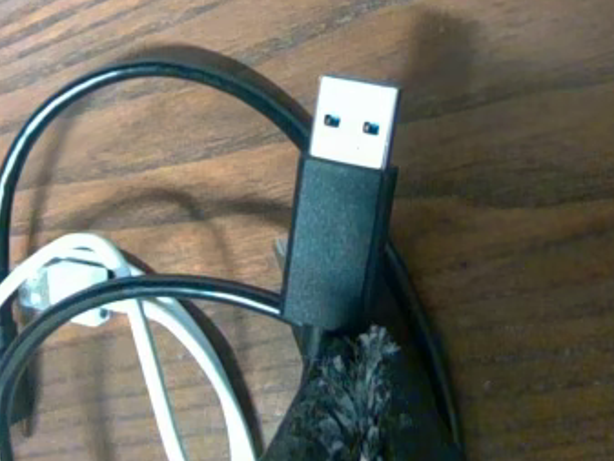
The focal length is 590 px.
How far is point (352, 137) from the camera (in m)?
0.085
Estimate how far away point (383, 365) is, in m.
0.083
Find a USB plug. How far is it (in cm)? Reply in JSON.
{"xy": [343, 194], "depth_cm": 8.6}
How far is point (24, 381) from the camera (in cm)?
15.3
